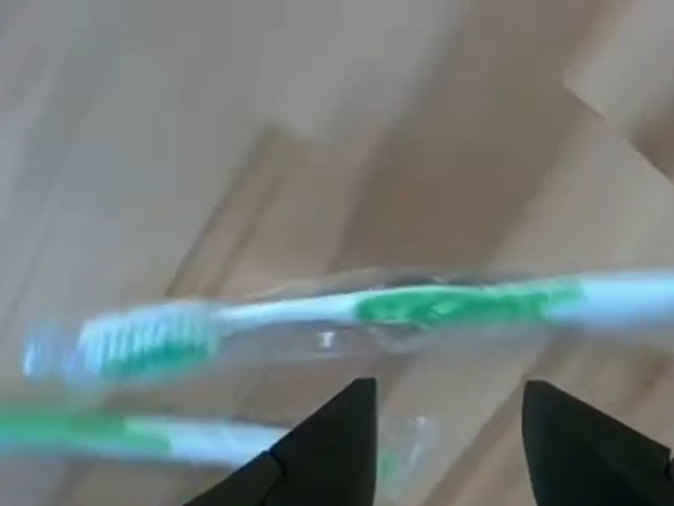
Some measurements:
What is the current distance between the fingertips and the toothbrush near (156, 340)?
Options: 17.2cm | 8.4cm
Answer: 8.4cm
